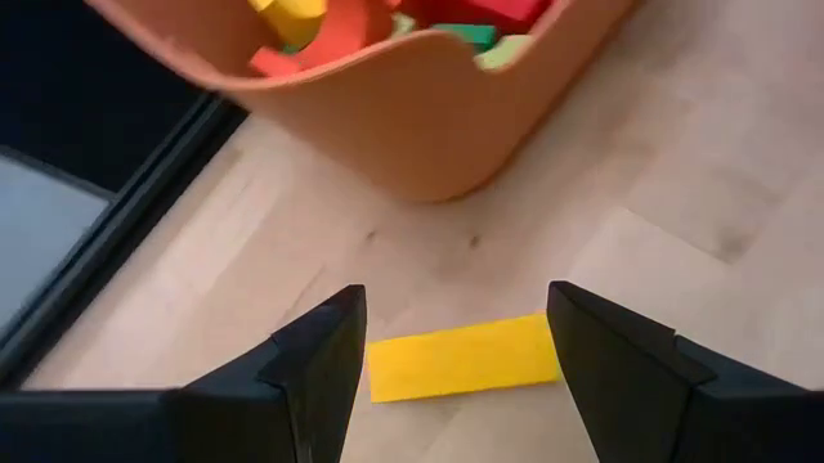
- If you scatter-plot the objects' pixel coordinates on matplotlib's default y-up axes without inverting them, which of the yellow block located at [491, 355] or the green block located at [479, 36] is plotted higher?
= the yellow block
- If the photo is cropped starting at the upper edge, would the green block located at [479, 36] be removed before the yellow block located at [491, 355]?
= yes
